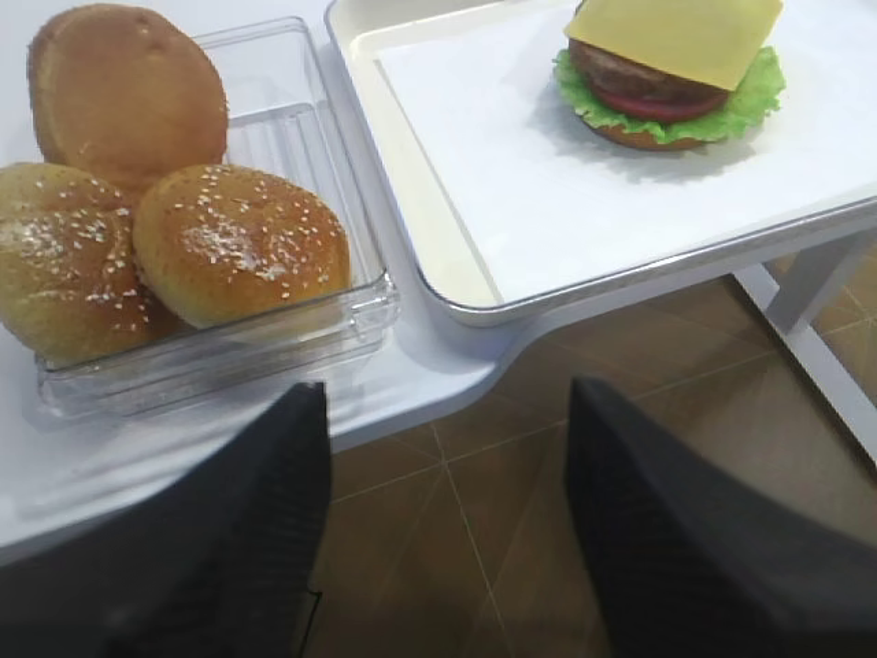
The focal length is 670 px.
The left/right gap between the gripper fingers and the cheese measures 134 mm right.
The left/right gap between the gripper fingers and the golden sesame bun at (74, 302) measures 131 mm left.
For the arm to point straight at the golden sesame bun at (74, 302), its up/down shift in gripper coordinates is 20 mm down.
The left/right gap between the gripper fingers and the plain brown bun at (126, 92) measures 144 mm left.
